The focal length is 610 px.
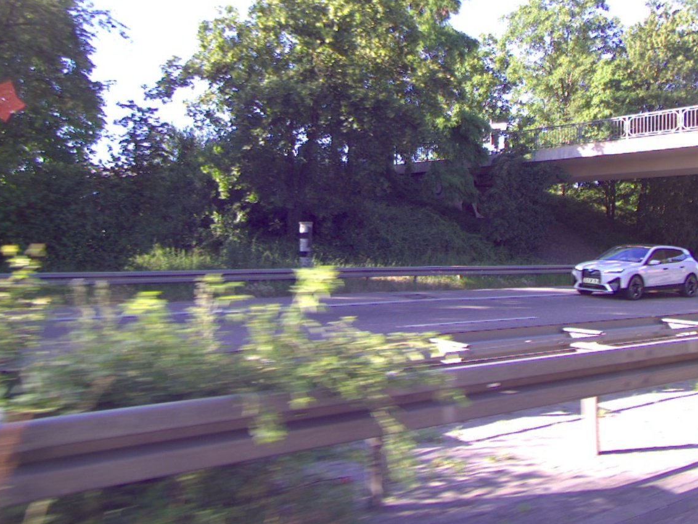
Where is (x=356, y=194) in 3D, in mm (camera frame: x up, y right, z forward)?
(2661, 248, 24911)

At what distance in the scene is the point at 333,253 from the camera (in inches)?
932

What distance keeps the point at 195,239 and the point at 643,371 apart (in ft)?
66.4

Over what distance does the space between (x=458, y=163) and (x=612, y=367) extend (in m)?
24.8

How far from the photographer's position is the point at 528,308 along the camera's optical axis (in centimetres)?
1538

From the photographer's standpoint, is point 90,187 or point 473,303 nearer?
point 473,303

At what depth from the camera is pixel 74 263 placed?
58.8 feet

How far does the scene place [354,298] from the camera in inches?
646

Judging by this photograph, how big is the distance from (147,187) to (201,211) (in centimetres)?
430

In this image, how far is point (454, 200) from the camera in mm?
31336

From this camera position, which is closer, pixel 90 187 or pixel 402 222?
pixel 90 187

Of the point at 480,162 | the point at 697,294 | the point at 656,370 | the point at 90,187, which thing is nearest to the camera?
the point at 656,370

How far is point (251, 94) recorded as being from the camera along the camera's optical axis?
689 inches

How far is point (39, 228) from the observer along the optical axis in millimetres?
17058

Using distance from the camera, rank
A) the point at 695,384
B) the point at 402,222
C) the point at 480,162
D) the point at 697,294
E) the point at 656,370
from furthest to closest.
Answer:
the point at 480,162 > the point at 402,222 > the point at 697,294 > the point at 695,384 > the point at 656,370

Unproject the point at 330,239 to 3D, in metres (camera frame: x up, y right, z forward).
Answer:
(0.87, -0.78, 24.15)

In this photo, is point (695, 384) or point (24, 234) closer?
point (695, 384)

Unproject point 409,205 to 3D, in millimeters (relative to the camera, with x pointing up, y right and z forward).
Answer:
(2570, 2772, 28564)

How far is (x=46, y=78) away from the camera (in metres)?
16.7

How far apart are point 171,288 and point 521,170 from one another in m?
18.9

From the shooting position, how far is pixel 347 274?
19.7 m

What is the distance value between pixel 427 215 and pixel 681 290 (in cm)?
1036

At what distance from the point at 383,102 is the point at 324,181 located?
250 inches
